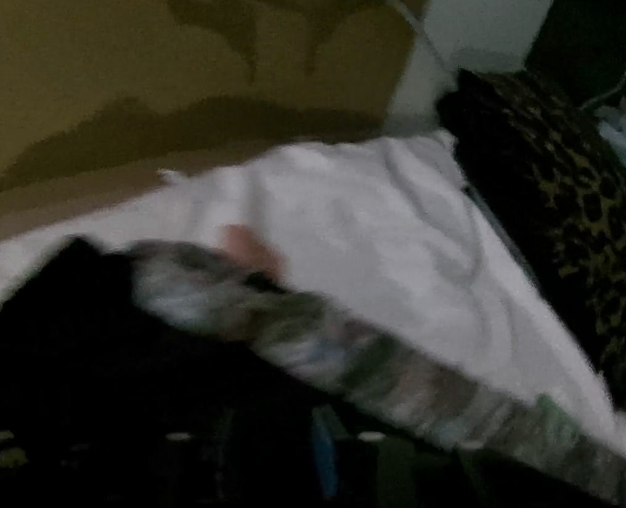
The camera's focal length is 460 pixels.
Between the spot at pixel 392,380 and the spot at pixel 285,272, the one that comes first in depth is the spot at pixel 392,380.
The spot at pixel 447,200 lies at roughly 0.367 metres from the camera.
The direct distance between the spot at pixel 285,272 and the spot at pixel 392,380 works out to 0.099 metres.
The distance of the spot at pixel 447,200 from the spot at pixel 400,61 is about 0.154 metres.
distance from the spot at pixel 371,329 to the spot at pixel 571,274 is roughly 0.181 metres
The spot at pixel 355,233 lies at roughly 0.330 metres from the camera.
